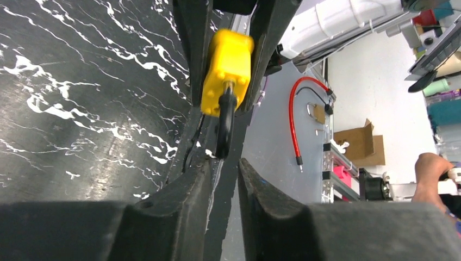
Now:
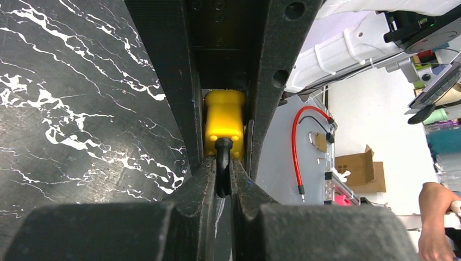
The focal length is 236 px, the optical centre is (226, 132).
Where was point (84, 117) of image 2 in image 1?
[68, 85]
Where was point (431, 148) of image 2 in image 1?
[431, 120]
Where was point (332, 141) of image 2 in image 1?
[331, 113]
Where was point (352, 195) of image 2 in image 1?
[350, 166]
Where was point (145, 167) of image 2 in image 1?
[136, 137]
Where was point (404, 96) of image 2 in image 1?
[405, 68]
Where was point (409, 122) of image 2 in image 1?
[410, 90]
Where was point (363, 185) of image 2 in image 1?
[362, 159]
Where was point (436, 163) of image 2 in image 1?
[436, 134]
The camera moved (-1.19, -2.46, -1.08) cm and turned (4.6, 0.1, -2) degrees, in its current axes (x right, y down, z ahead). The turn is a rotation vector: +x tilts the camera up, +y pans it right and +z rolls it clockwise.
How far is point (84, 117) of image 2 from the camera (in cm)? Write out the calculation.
Match in image 1: (68, 85)
Lens distortion: small
Without the rotation = (68, 85) rotated by (-4.6, -0.1, 2) degrees = (71, 99)
Parallax in y = 99 - 117 = -18 px
Pixels from centre = 99 - 132 = -33 px
Depth = (focal length × move down - pixels from centre × move ahead) / parallax = (236 × (-2.46) - (-33) × (-1.08)) / (-18) = (-580.56 - 35.64) / (-18) = -616.2 / (-18) = 34.2 cm
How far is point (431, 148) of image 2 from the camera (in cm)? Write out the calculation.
Match in image 1: (431, 120)
Lens distortion: small
Without the rotation = (431, 120) rotated by (-4.6, -0.1, 2) degrees = (430, 146)
Parallax in y = 146 - 148 = -2 px, too small to triangulate
Depth by eye ≈ 211.8 cm
